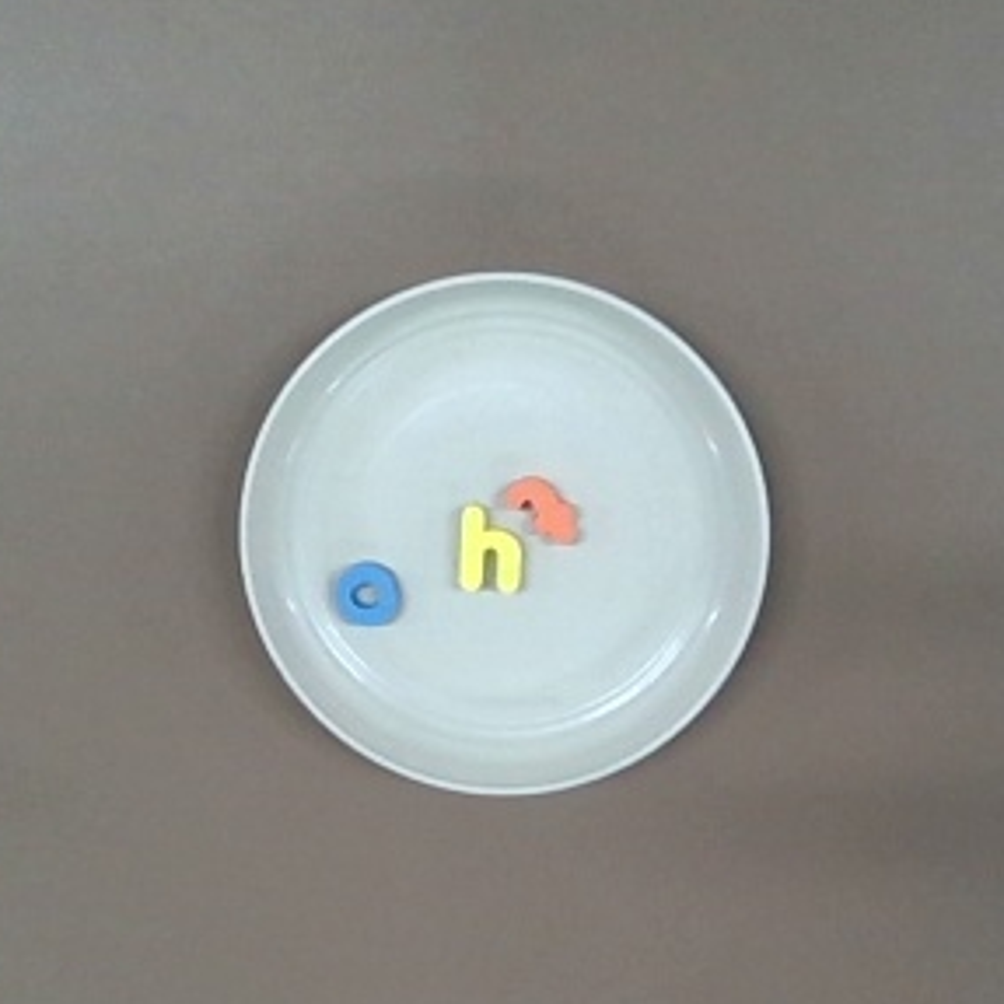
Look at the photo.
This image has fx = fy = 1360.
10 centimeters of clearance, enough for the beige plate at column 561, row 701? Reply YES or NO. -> NO.
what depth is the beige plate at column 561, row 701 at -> 54.6 centimeters, roughly.
